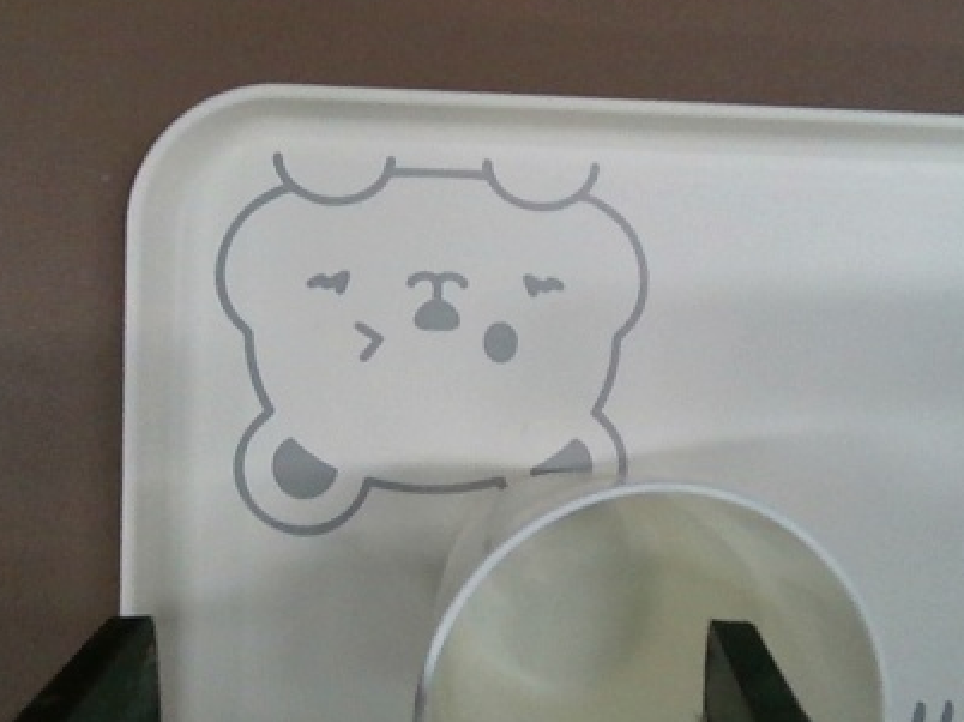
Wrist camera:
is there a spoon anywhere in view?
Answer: No, there's no spoon in view.
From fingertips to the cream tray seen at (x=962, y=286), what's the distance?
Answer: 16.9 centimeters
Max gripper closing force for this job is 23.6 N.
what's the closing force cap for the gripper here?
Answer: 23.6 N
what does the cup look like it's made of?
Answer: It looks like clear plastic or glass.
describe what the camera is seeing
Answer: A clear round cup sits on an off-white tray printed with an upside-down grey bear face, on a brown surface, with dark gripper tips at the bottom edge.
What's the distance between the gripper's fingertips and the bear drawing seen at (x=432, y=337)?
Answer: 8.4 centimeters
